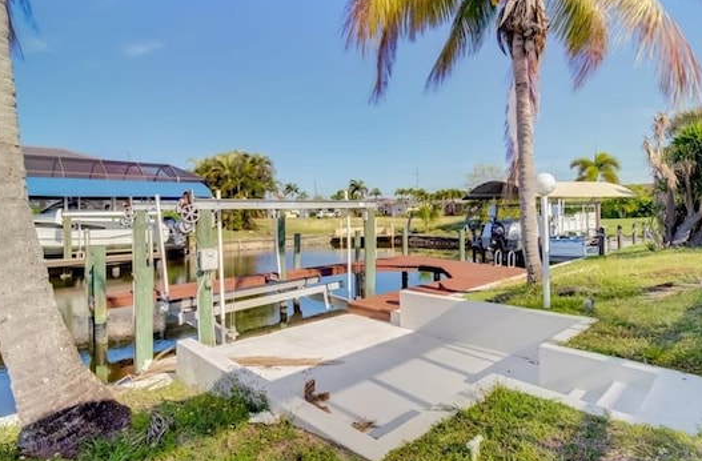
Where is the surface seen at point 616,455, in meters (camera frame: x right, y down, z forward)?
(1.43, 1.21, 2.13)

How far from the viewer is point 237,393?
352cm

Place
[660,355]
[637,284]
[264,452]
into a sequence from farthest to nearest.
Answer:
[637,284] → [660,355] → [264,452]

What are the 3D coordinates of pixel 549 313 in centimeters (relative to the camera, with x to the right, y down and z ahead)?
(245, 102, 486)

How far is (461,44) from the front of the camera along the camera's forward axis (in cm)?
766

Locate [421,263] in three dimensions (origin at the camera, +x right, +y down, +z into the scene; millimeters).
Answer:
(1966, 897, 11037)

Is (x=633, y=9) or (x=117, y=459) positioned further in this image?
(x=633, y=9)

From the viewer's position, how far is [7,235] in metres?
2.54

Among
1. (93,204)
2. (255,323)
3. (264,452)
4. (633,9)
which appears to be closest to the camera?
(264,452)

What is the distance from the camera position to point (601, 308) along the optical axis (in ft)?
16.0

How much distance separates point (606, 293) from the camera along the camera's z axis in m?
5.51

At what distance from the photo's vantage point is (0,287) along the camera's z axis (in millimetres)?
2537

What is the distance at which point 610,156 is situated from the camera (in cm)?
2971

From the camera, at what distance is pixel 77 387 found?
9.39 feet

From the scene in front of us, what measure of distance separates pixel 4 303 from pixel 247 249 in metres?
20.9

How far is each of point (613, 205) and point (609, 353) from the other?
29.1m

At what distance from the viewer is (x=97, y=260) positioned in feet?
26.5

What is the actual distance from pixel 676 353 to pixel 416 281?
36.3ft

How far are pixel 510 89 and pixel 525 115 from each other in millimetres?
1560

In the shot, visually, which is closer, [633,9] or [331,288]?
[633,9]

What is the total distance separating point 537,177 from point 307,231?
2696 centimetres

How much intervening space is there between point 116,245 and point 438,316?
632 inches
